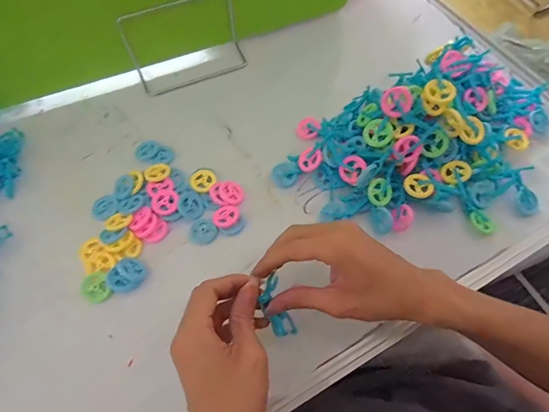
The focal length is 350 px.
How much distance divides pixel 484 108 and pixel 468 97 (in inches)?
1.01

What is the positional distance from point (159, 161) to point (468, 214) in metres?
0.360

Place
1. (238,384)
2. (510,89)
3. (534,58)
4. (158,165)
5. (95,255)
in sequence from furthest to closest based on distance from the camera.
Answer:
(534,58) → (510,89) → (158,165) → (95,255) → (238,384)

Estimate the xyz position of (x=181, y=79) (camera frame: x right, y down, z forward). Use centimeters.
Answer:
(-12.9, -17.7, 48.3)

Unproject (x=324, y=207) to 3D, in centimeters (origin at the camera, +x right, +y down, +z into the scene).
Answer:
(5.7, 0.1, 39.2)

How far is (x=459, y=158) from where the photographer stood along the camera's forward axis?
391 mm

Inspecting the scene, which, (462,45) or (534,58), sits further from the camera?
(534,58)

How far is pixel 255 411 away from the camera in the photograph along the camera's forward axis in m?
0.224

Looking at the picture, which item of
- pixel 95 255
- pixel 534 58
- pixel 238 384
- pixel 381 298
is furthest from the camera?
pixel 534 58

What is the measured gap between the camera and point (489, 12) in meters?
1.300

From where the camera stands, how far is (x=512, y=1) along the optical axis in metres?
1.239

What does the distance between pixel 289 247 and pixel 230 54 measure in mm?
345

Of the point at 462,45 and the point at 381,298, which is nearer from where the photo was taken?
the point at 381,298

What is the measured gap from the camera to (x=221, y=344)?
9.30 inches

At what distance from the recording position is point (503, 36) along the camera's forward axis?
3.104ft

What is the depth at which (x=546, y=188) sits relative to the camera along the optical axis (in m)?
0.400

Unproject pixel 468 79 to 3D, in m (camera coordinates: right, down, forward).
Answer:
(0.227, -0.148, 0.405)

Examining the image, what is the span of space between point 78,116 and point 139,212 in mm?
191

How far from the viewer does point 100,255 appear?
362 mm

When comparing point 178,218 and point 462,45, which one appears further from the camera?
point 462,45

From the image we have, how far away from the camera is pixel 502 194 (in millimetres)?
387

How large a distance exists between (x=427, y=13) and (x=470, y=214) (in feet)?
1.139

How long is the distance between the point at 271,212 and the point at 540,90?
38.5cm
